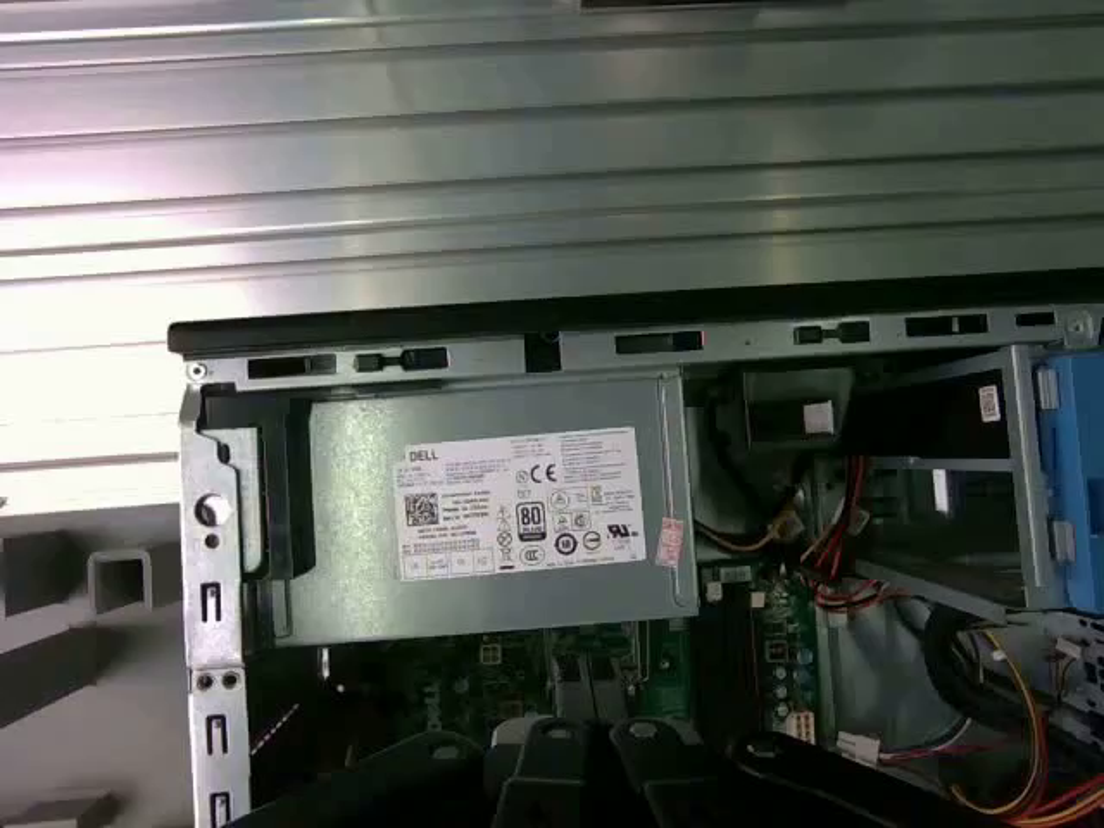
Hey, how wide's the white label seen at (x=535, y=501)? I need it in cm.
Approximately 4.3 centimeters.
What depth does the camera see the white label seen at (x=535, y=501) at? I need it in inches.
Roughly 8.5 inches.
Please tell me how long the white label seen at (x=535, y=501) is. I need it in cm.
Roughly 7.7 centimeters.
